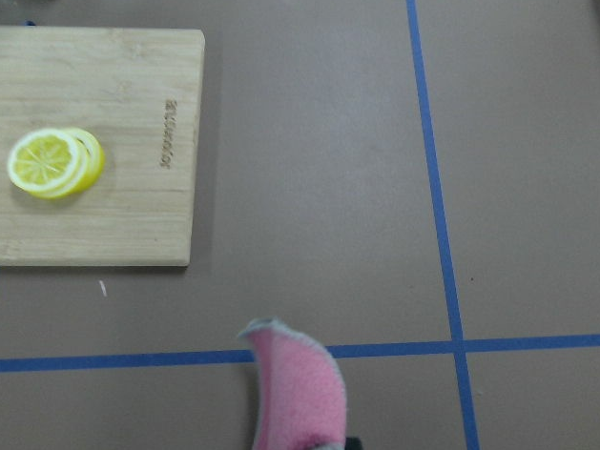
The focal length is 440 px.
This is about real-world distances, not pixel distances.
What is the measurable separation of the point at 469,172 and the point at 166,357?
336mm

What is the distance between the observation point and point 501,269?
0.41 meters

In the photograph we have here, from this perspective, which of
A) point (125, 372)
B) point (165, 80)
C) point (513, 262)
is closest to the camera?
point (125, 372)

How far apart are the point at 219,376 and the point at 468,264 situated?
0.25m

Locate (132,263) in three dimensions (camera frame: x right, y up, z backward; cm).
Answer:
(-15.0, -3.4, -39.4)

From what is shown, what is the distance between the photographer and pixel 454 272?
40.8 cm

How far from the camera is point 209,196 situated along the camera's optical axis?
427mm

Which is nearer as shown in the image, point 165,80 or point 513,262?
point 513,262

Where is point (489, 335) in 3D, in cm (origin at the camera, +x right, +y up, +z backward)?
(16.8, -9.8, -39.1)

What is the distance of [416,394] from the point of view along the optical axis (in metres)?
0.38

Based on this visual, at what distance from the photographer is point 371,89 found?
0.47 m

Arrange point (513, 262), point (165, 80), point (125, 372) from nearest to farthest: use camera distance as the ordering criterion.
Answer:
point (125, 372) → point (513, 262) → point (165, 80)

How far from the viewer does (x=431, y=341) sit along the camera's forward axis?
38.9 cm

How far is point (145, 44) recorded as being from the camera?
0.47 metres

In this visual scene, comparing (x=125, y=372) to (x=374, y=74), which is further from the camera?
(x=374, y=74)

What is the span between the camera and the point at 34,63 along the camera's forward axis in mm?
455

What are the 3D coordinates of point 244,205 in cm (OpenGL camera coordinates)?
(-5.3, 1.9, -42.6)

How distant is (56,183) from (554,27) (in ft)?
1.81

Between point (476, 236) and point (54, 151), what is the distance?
398 millimetres

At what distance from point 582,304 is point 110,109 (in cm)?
48.5

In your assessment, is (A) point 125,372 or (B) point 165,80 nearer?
(A) point 125,372

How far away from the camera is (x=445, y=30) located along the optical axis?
495 millimetres

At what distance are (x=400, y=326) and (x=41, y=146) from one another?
1.184 feet
